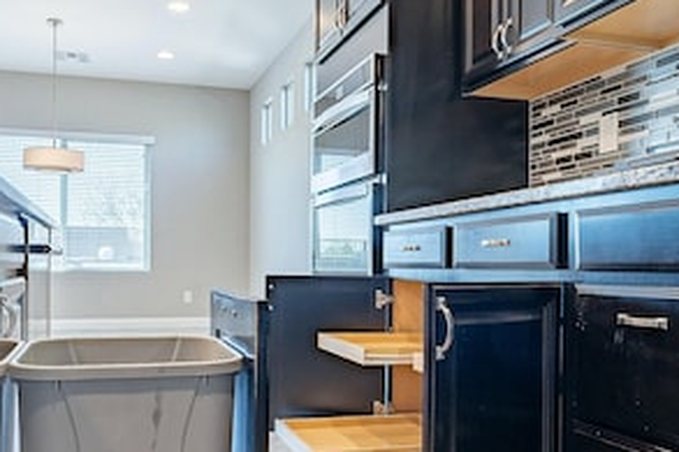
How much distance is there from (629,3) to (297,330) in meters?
1.35

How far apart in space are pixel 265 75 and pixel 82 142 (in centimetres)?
198

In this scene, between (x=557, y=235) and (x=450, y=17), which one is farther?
(x=450, y=17)

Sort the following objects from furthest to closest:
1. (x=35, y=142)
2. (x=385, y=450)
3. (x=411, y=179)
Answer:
(x=35, y=142)
(x=411, y=179)
(x=385, y=450)

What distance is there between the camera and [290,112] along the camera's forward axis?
19.1ft

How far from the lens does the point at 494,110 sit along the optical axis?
102 inches

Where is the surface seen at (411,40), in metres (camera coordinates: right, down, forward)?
(0.24, -0.63, 2.42)

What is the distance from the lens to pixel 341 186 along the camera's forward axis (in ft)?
9.05

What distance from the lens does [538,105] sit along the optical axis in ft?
8.55

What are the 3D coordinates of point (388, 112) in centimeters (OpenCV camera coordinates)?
(16, -38, 236)

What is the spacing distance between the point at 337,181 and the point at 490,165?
611 millimetres

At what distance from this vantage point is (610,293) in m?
1.48

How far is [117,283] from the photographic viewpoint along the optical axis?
687 cm

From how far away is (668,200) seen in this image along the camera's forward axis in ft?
4.39

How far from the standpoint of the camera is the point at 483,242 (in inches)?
75.0

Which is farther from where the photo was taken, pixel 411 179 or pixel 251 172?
pixel 251 172

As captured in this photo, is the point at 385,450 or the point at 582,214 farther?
the point at 385,450

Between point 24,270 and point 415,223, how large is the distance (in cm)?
154

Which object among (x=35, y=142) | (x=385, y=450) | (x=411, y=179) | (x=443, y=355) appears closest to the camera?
(x=443, y=355)

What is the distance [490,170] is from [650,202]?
119 cm

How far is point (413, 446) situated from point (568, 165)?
1.10 meters

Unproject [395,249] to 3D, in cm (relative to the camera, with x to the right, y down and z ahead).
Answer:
(18, 8, 237)

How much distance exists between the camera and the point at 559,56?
217 cm
